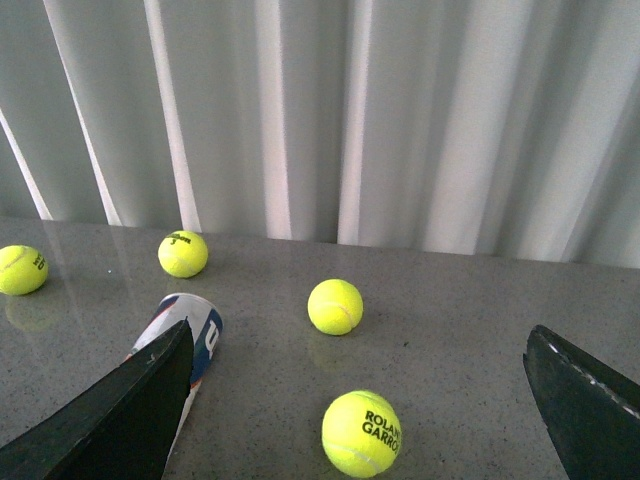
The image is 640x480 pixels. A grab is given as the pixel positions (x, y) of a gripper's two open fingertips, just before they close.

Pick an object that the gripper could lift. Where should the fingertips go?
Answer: [[152, 256], [213, 254]]

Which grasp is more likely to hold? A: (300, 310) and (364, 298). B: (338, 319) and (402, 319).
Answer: A

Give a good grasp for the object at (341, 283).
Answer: [[302, 316], [369, 304]]

